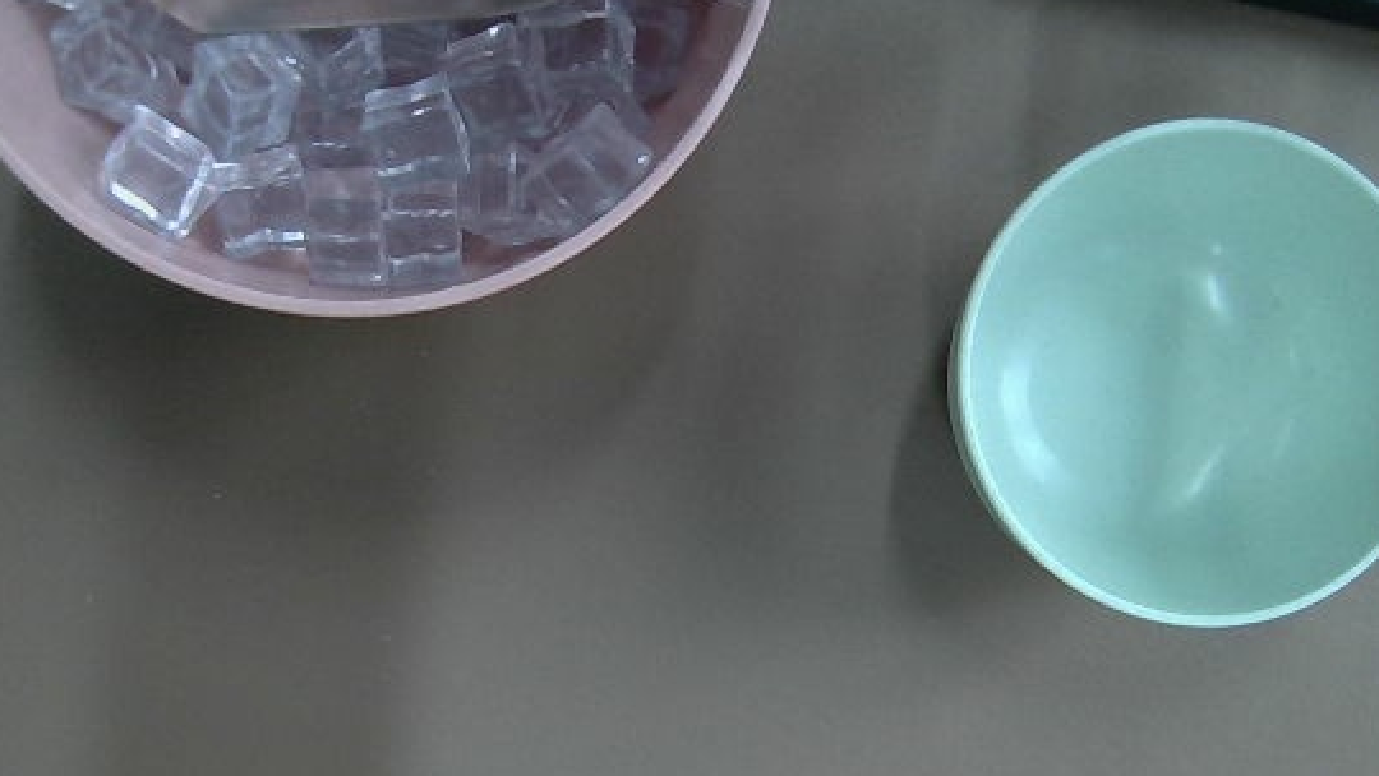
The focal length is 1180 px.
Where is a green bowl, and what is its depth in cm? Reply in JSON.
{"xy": [1183, 394], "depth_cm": 36.3}
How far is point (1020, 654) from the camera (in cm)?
37.0
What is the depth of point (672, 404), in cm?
36.4
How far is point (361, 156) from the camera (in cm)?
30.4
